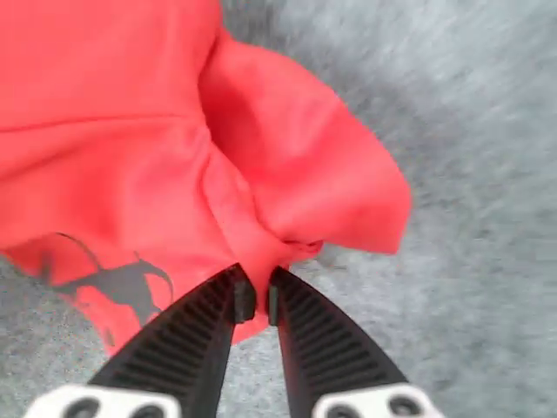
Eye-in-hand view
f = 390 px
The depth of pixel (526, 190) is 19.6 cm.
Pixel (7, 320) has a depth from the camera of 21.3 cm.
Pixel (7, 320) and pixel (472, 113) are 26.1 cm apart.
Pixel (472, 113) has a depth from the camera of 18.1 cm.
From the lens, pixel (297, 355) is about 9.4 cm away.
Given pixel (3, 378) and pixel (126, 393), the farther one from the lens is pixel (3, 378).
